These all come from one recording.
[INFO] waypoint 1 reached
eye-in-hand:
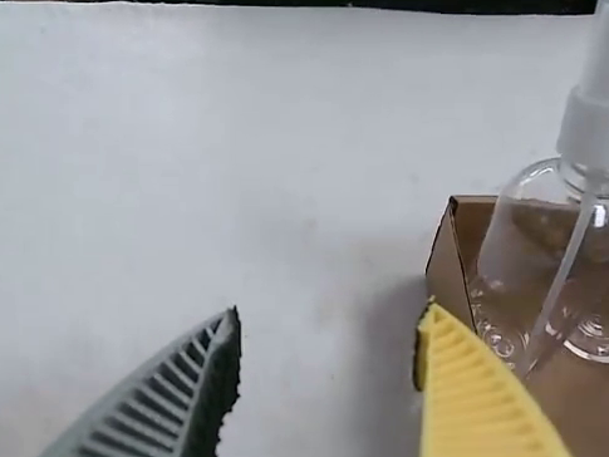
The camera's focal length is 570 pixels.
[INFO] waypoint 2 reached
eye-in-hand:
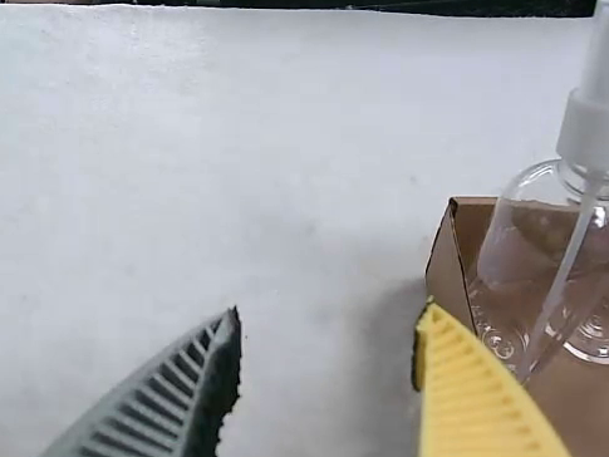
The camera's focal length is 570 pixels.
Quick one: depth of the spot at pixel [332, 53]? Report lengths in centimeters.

Seen from the camera, the spot at pixel [332, 53] lies at a depth of 39.2 centimetres.

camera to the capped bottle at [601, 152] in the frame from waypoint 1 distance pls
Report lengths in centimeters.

The capped bottle at [601, 152] in the frame from waypoint 1 lies at roughly 15.4 centimetres from the camera.

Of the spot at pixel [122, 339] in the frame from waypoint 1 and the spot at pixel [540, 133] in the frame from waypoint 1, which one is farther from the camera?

Of the two, the spot at pixel [540, 133] in the frame from waypoint 1 and the spot at pixel [122, 339] in the frame from waypoint 1, the farther is the spot at pixel [540, 133] in the frame from waypoint 1.

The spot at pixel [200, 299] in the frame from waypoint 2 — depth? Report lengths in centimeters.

The estimated depth of the spot at pixel [200, 299] in the frame from waypoint 2 from the camera is 25.6 centimetres.

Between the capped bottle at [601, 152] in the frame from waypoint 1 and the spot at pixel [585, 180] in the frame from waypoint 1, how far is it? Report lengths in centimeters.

As the crow flies, the spot at pixel [585, 180] in the frame from waypoint 1 to the capped bottle at [601, 152] in the frame from waypoint 1 is 1.1 centimetres.

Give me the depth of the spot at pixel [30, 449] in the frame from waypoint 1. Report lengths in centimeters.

Looking through the camera, the spot at pixel [30, 449] in the frame from waypoint 1 is about 20.8 centimetres away.

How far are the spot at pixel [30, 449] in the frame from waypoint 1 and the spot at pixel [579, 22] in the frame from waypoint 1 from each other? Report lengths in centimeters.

The segment joining the spot at pixel [30, 449] in the frame from waypoint 1 and the spot at pixel [579, 22] in the frame from waypoint 1 has a length of 44.8 centimetres.

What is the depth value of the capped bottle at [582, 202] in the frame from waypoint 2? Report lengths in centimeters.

The capped bottle at [582, 202] in the frame from waypoint 2 appears at a camera distance of 16.7 centimetres.

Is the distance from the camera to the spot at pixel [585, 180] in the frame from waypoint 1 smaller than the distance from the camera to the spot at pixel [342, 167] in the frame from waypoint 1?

Yes.

